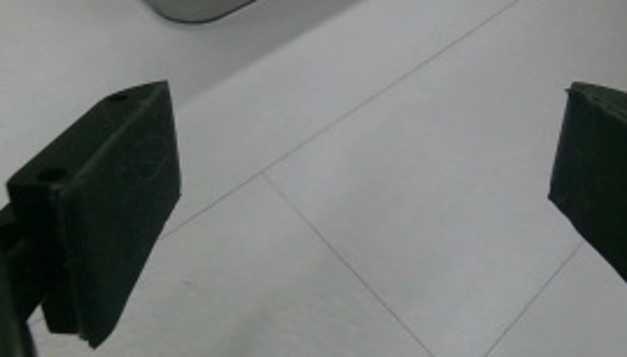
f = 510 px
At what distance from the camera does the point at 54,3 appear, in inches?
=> About 8 in.
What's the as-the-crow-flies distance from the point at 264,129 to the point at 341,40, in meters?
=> About 0.06 m.
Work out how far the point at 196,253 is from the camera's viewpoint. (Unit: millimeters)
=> About 163 mm.
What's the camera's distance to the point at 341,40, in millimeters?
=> About 216 mm.
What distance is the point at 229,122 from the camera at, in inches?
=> About 7 in.
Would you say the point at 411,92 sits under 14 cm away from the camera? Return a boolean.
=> False
